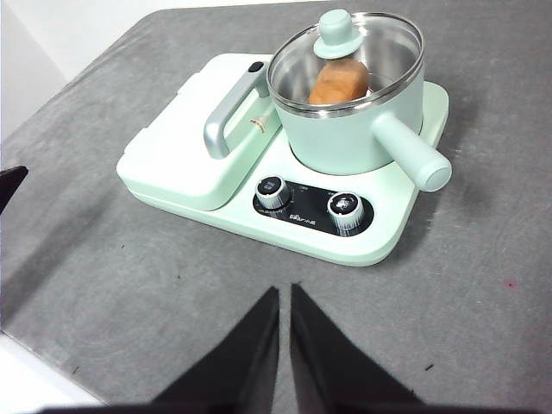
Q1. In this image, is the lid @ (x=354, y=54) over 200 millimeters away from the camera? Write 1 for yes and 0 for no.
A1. 1

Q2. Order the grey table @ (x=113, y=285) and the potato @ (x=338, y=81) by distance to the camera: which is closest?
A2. The potato

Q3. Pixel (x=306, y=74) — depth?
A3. About 407 millimeters

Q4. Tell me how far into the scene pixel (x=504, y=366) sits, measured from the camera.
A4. About 314 millimeters

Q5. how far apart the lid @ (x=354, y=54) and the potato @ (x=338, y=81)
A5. About 29 millimeters

